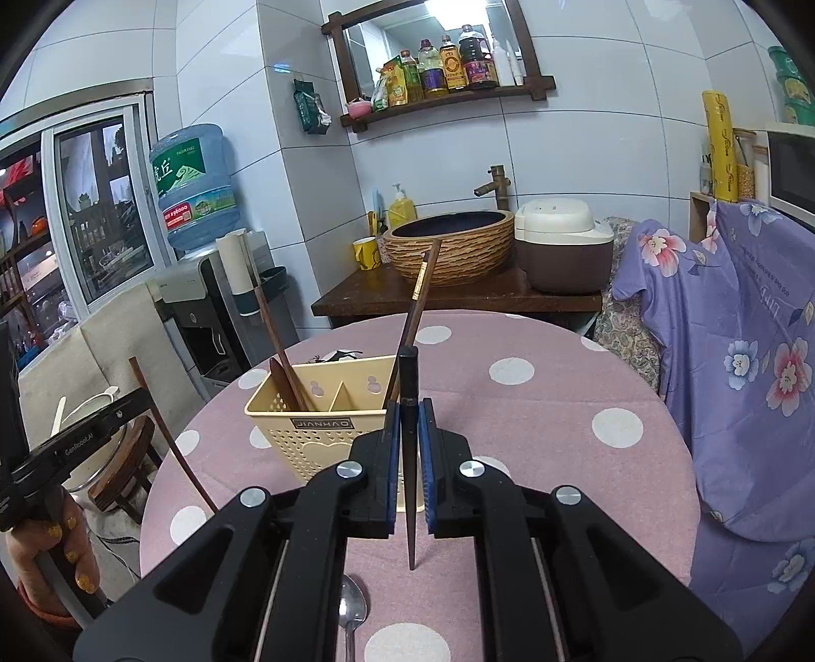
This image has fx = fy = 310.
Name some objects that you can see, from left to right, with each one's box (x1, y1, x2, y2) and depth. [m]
blue water jug: [149, 124, 240, 252]; 0.698 m
cream plastic basket: [244, 356, 396, 481]; 0.291 m
brown wooden chopstick: [254, 284, 310, 411]; 0.290 m
yellow mug: [353, 236, 381, 270]; 1.087 m
brown wooden chopstick: [383, 239, 442, 408]; 0.251 m
brown woven basin: [384, 211, 514, 285]; 0.717 m
yellow soap bottle: [388, 183, 417, 230]; 1.078 m
bronze faucet: [474, 165, 511, 211]; 0.897 m
white and brown rice cooker: [514, 198, 614, 294]; 0.566 m

